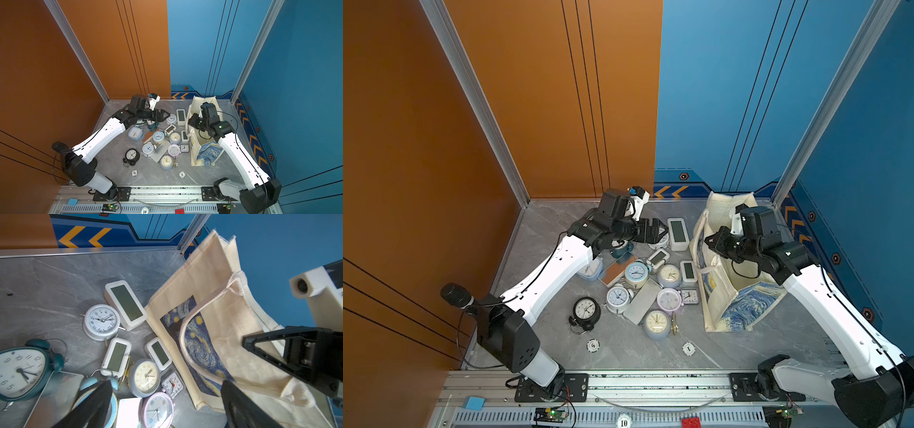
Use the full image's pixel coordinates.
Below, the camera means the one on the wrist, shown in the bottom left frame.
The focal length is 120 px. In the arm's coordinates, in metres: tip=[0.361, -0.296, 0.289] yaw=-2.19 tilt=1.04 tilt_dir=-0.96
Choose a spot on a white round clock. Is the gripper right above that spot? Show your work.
White round clock: pixel (102, 321)
Spot straight below the gripper: (118, 386)
Error right in the picture ≈ -0.067 m
Error up in the picture ≈ 0.139 m
Picture right, in the arm's axes = (cos(yaw), sin(yaw)) = (cos(-2.19), sin(-2.19)) = (-0.580, -0.814)
Picture up, in the arm's axes = (-sin(yaw), cos(yaw)) = (0.814, -0.580)
Move = error right × picture right + error up × picture up = -0.067 × (-0.580, -0.814) + 0.139 × (0.814, -0.580) = (0.152, -0.026) m
Goal = tip + move = (0.361, -0.296) + (0.152, -0.026) = (0.513, -0.322) m
Distance to move = √(0.152² + (-0.026)²) = 0.154 m
Lined up (within 0.02 m)? 0.154 ≥ 0.02, so no
